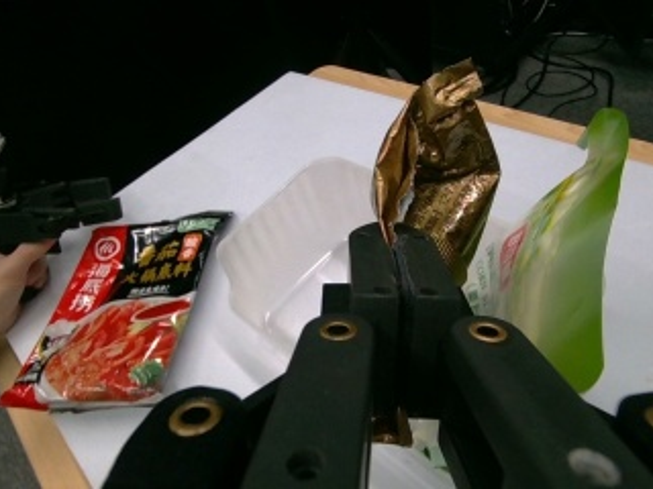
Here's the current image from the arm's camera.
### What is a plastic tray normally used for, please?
A plastic tray is normally used for holding or storing items such as food.

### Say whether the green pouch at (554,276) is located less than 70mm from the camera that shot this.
No

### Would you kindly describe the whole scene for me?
A black gripper is holding a crumpled, shiny wrapper above a table. A clear plastic tray and a couple of packets rest on the table, and another black gripper with part of a hand is visible at the left. The background is dark, with some cables on the floor at the upper right.

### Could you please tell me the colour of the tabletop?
The tabletop is white.

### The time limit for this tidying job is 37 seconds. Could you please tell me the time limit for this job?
The time limit for this job is 37 seconds.

